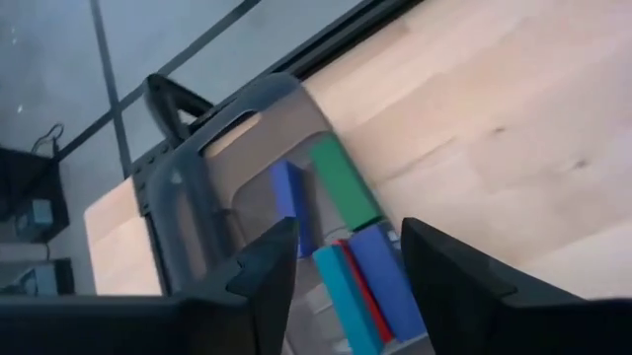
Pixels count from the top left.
L/R of the green bar w.r.t. gripper = right
the green bar depth along approach from the gripper tips = 11.3cm
